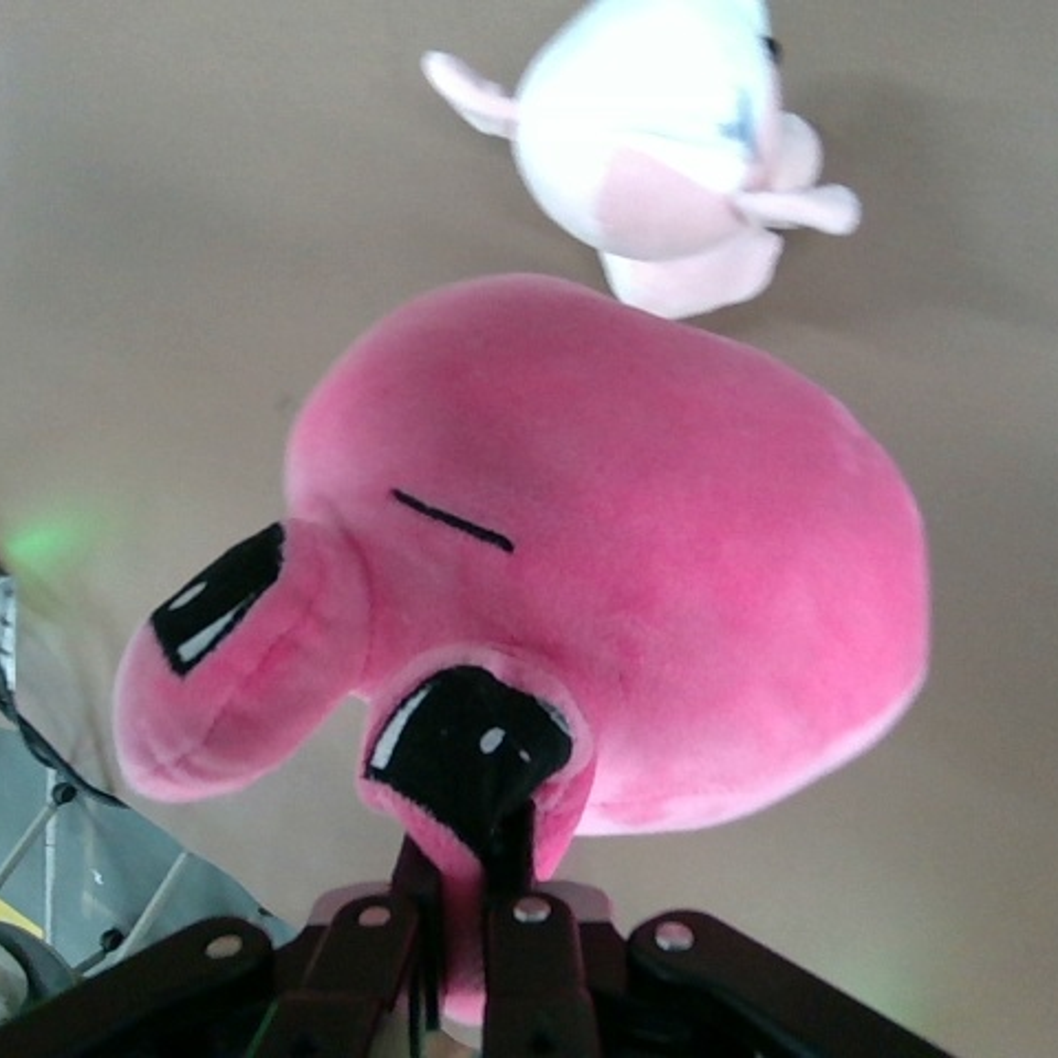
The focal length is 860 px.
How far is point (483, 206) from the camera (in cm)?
51.1
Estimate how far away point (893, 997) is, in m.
0.574
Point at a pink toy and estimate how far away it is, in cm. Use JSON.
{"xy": [605, 560], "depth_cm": 16.3}
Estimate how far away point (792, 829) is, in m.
0.565
